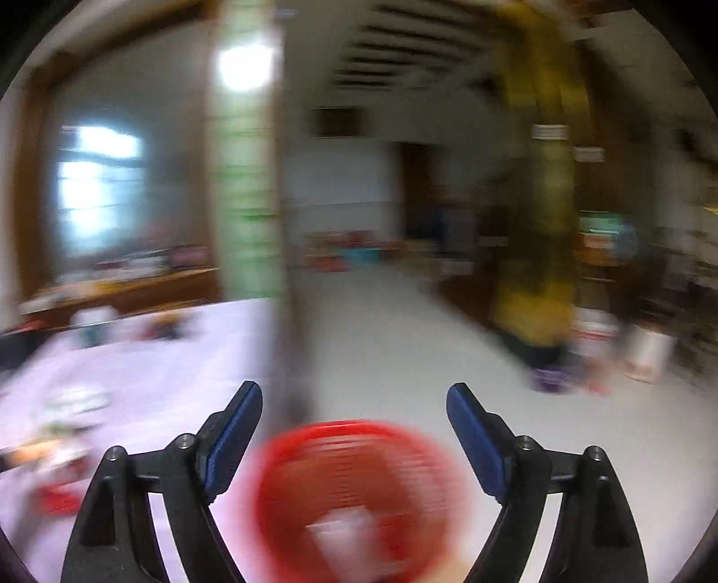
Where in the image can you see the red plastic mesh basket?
(359,489)

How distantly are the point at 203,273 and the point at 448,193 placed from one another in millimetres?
2681

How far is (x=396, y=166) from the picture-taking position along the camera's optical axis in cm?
420.5

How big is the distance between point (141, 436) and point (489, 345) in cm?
216.2

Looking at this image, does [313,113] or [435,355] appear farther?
[313,113]

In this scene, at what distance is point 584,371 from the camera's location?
139.1cm

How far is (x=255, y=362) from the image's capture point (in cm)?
49.0

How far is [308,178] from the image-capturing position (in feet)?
13.096

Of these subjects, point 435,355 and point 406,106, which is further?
point 406,106

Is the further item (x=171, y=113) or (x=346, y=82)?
(x=346, y=82)

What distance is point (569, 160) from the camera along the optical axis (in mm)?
1049

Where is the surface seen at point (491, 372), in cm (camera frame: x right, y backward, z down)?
(90.8, -163.1, 41.3)

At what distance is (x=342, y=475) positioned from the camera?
0.282 meters

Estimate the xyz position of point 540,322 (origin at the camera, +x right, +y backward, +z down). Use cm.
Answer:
(119.0, -146.6, 7.5)

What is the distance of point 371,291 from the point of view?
3.217 meters

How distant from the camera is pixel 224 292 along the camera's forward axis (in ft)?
3.331

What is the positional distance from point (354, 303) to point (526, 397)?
194.3cm

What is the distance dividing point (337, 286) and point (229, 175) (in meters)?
2.550
